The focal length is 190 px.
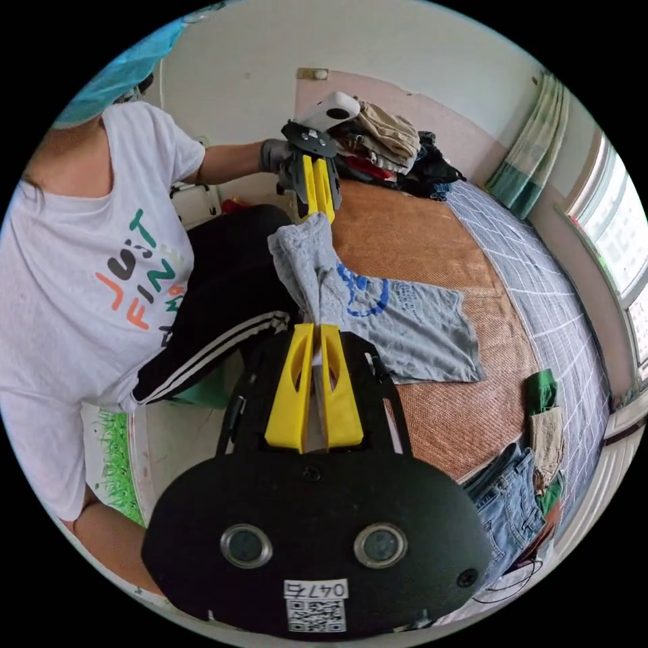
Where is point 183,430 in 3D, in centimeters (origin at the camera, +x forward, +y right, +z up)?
(76.7, -76.9, -54.8)

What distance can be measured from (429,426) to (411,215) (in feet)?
2.365

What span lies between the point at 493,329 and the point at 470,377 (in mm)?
214

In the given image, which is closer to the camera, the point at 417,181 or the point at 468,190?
the point at 417,181

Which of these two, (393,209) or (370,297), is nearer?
(370,297)

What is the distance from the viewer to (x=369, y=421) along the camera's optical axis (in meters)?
0.065

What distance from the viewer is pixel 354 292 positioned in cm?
42.8

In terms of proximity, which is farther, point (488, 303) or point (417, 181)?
point (417, 181)

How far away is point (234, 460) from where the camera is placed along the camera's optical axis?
0.046 m

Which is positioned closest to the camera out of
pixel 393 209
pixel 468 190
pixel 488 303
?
pixel 488 303

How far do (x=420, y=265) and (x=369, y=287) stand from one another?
0.206m

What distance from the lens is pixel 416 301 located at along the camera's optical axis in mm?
442

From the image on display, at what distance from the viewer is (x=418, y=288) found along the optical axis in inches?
18.18

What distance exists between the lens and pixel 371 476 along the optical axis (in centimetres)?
4.4

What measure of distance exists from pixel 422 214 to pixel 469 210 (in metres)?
0.517

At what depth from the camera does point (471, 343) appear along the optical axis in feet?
1.356

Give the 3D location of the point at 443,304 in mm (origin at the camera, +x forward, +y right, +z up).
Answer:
(451, 317, 67)

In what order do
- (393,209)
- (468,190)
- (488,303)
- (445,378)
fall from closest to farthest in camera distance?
1. (445,378)
2. (488,303)
3. (393,209)
4. (468,190)

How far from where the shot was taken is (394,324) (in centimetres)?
40.7

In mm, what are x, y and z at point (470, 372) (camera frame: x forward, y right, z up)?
(379, 355, -107)

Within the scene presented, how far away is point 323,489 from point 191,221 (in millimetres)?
2105

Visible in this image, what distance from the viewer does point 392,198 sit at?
26.24 inches

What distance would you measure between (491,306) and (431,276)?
0.250m
